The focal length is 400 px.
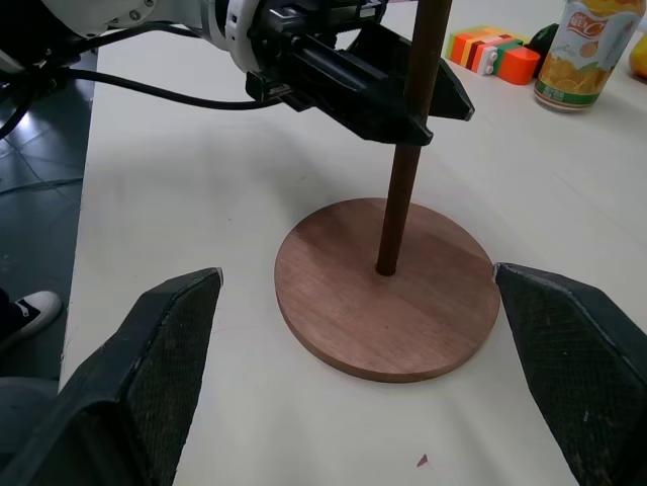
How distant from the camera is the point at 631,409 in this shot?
2.39 inches

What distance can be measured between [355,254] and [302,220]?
0.047 m

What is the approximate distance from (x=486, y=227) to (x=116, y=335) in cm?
28.1

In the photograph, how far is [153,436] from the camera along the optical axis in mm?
63

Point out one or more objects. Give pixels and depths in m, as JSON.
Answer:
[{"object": "rod", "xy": [404, 172], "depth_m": 0.182}]

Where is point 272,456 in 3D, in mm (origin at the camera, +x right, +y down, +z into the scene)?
(-21, 99, 183)

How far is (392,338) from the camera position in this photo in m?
0.218

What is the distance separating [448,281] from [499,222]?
0.296 ft

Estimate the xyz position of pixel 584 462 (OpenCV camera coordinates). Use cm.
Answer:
(4.5, 3.7, 6.7)

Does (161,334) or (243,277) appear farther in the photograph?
(243,277)

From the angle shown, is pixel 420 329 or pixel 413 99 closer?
pixel 413 99

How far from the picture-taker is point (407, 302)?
0.234m

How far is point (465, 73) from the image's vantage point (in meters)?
0.500

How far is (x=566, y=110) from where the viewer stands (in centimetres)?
42.8

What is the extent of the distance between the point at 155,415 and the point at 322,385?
15.4cm

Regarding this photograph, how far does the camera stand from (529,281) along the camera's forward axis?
0.285ft

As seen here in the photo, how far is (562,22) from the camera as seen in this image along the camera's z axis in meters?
0.399

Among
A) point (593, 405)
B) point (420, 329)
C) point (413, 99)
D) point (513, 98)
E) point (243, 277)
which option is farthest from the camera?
point (513, 98)
